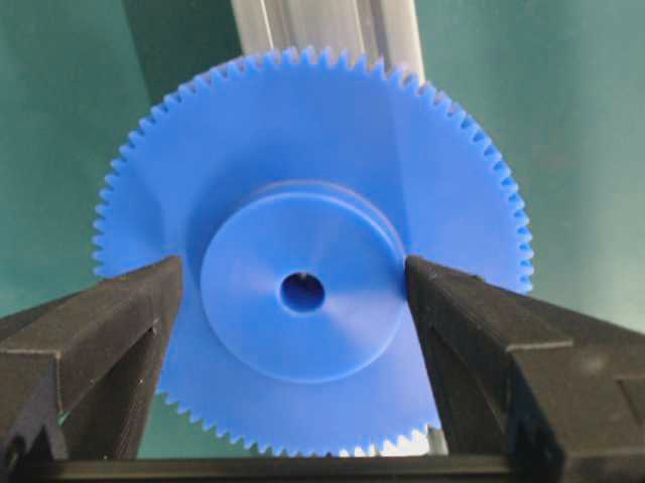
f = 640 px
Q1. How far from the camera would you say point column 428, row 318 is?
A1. 0.139 m.

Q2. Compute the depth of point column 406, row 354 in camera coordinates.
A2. Around 0.160 m.

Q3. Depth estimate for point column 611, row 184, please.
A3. It's roughly 0.262 m from the lens.

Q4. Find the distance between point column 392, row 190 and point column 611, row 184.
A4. Roughly 0.144 m in a straight line.

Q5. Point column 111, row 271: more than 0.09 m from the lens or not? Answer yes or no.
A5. Yes.

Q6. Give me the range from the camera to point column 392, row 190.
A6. Close to 0.162 m.

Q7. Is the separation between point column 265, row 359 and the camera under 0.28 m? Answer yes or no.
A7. Yes.

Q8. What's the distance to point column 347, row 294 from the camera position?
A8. The depth is 0.152 m.

